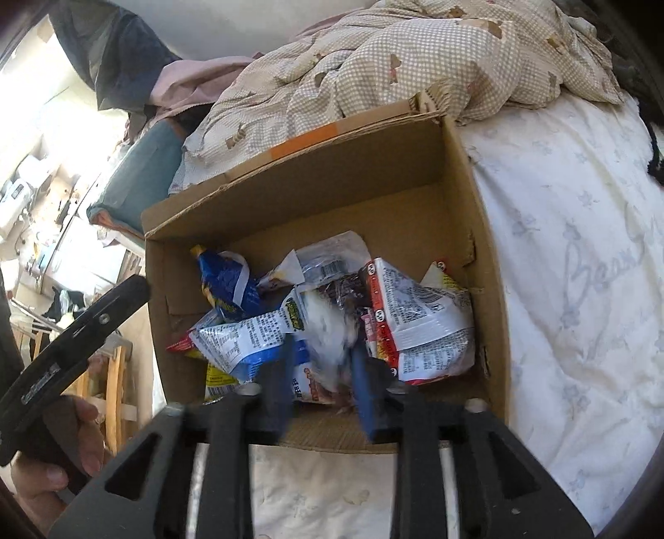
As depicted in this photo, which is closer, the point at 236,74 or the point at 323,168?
the point at 323,168

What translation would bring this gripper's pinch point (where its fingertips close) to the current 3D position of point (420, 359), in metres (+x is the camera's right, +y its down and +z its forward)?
(0.057, 0.013, 0.008)

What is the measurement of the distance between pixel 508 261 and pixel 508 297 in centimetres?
3.5

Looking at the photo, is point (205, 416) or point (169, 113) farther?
point (169, 113)

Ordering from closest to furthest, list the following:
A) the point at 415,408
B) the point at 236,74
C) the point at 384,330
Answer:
the point at 415,408 → the point at 384,330 → the point at 236,74

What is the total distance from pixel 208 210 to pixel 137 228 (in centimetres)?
43.5

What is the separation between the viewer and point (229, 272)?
235 mm

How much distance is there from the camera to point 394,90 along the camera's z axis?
27.1 centimetres

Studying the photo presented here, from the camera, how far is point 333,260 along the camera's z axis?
0.23m

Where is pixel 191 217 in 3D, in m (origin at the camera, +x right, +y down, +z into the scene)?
(-0.113, -0.050, 0.198)

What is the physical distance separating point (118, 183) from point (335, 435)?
64.0 cm

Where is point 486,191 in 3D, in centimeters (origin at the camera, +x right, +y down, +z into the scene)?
(17.8, -9.1, 22.4)

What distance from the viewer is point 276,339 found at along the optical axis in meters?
0.18

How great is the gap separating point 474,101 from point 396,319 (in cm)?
32.0

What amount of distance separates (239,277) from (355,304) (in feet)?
0.36

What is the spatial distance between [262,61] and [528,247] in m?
0.66

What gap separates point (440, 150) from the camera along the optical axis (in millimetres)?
145

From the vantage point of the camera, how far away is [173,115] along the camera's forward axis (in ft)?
2.07

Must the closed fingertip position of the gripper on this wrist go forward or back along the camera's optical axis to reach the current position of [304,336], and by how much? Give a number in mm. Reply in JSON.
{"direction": "forward", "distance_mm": 66}

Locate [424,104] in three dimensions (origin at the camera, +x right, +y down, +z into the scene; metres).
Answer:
(0.082, -0.136, 0.158)

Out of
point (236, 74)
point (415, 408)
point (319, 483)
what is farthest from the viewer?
point (236, 74)

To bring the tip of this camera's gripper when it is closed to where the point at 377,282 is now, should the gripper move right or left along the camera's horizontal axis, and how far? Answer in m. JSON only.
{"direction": "right", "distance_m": 0.035}

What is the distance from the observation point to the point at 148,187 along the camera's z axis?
0.52m

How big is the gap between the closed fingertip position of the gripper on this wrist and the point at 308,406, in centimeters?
10.2

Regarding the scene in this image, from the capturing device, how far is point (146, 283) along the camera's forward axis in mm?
127

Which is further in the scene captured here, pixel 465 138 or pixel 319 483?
pixel 465 138

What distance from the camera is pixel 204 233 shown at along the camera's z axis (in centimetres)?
24.0
